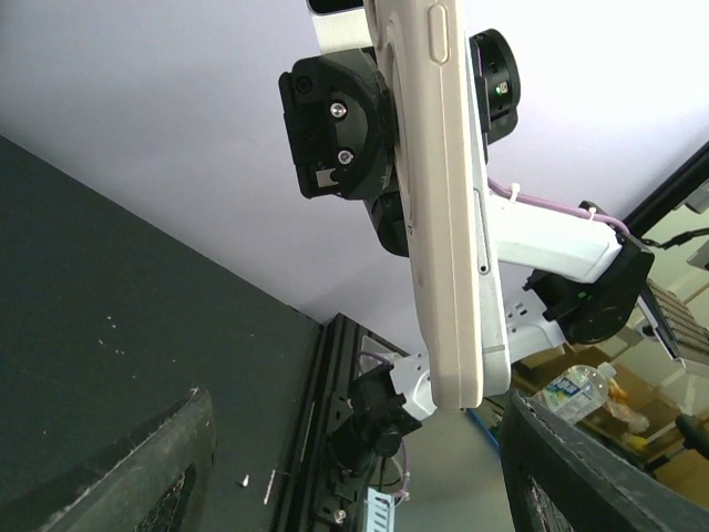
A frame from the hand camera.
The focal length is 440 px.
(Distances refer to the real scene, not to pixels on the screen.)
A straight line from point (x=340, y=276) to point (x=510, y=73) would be 0.56 metres long.
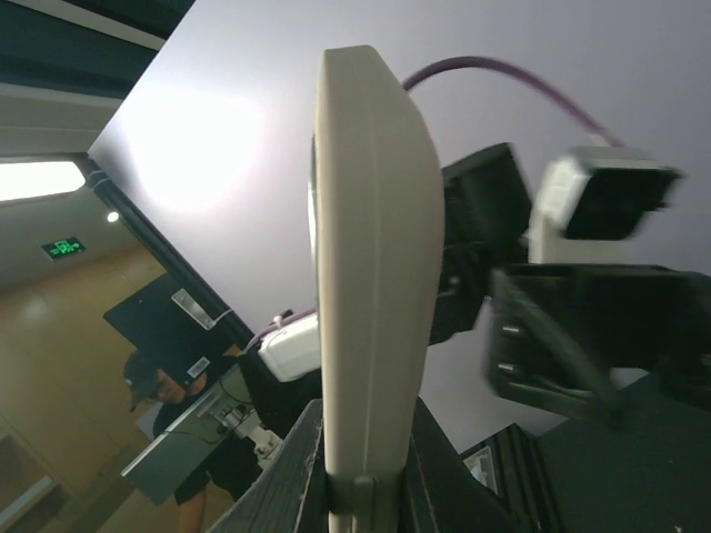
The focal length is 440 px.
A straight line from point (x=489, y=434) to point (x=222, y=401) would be 0.59 metres long.
